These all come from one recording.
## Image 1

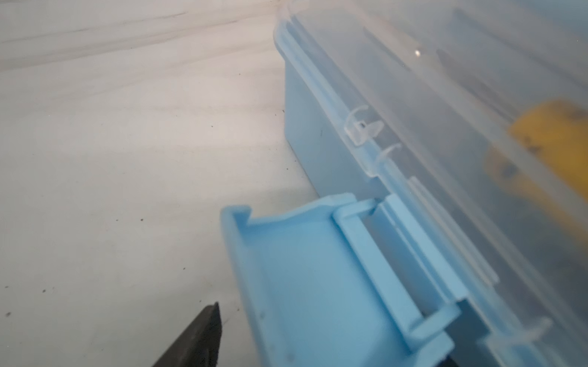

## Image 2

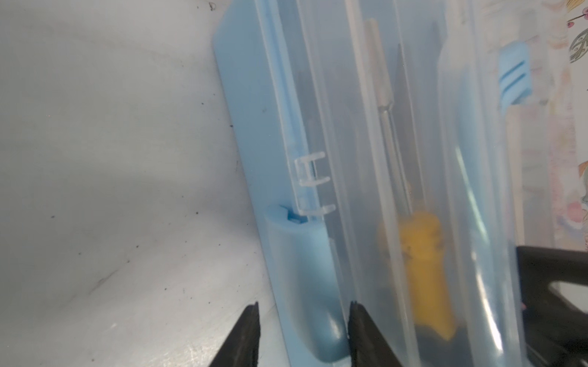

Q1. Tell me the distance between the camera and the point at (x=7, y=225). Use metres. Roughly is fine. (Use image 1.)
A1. The point at (x=7, y=225) sits about 0.14 meters away.

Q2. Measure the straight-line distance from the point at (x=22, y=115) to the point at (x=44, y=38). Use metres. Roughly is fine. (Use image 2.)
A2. approx 0.03 meters

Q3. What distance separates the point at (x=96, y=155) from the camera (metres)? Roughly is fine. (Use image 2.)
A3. The camera is 0.12 meters from the point at (x=96, y=155).

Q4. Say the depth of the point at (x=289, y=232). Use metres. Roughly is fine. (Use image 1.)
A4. Maybe 0.08 meters.

